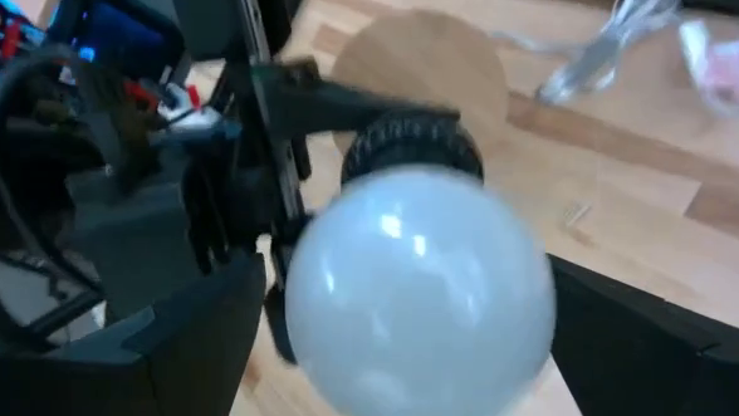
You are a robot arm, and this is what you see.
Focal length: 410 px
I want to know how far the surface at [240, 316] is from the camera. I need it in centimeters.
9.0 centimeters

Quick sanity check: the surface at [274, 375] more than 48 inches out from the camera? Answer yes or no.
no

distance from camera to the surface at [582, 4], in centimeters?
37.6 centimeters

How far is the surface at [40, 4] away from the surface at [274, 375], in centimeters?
149.8 centimeters

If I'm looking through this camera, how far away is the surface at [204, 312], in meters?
0.074 meters

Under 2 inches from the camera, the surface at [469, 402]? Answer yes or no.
no

